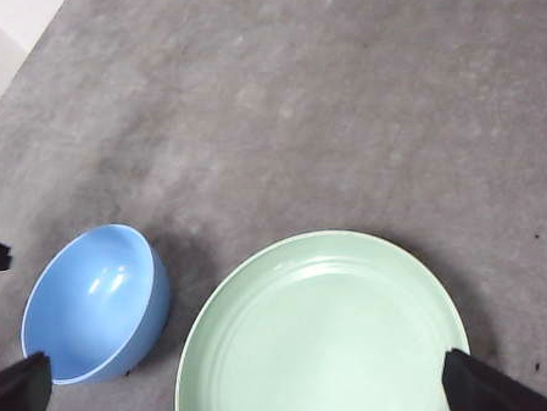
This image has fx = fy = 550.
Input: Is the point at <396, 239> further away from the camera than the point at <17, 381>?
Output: Yes
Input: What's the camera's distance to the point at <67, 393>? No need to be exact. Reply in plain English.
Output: 46 centimeters, roughly.
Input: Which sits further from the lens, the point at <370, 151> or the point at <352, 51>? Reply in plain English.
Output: The point at <352, 51> is deeper.
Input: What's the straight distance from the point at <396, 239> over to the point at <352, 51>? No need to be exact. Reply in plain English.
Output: Close to 20 centimeters.
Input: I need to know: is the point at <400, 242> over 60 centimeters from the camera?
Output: No
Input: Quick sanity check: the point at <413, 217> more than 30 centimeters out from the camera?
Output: Yes
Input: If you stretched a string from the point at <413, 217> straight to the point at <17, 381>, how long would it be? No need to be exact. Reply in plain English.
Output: I get 33 centimeters.
